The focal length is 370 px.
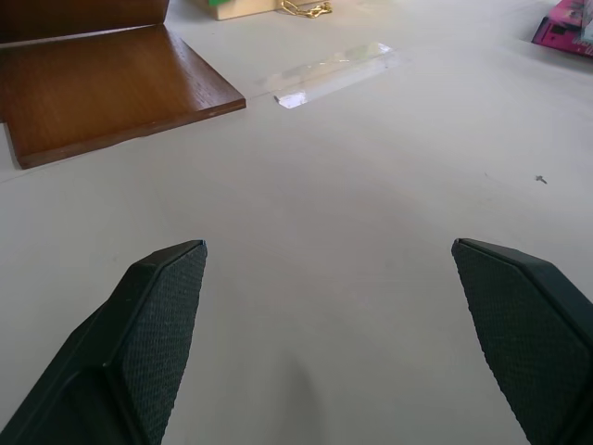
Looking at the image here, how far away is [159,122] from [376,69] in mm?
206

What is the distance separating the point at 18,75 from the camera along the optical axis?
0.275 metres

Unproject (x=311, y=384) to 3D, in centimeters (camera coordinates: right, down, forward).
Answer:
(0.6, 6.1, 13.8)

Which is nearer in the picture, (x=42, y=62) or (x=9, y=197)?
(x=9, y=197)

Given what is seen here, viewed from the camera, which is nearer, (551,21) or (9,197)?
(9,197)

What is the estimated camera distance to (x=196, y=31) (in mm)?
382

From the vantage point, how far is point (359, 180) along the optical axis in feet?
0.740

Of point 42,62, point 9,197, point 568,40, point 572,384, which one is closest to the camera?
point 572,384

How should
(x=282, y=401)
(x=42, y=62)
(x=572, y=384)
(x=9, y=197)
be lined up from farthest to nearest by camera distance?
1. (x=42, y=62)
2. (x=9, y=197)
3. (x=282, y=401)
4. (x=572, y=384)

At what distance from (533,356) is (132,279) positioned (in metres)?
0.078

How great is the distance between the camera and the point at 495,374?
8.0 centimetres

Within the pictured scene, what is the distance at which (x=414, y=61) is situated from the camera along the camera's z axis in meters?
0.361

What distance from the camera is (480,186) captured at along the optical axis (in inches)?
8.98

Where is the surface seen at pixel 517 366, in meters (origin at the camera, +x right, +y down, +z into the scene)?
(0.044, 0.029, 0.072)

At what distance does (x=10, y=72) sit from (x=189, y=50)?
140mm

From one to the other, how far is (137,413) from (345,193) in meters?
0.172

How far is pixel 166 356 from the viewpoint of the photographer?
72 millimetres

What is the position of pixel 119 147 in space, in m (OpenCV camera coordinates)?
(-0.116, -0.050, 0.238)

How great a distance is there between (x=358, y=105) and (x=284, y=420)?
239 millimetres

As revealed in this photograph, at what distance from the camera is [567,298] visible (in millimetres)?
65

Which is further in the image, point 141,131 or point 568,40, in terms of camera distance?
point 568,40

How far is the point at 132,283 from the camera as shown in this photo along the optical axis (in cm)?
7.1

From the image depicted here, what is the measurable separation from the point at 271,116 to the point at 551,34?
35.5 cm
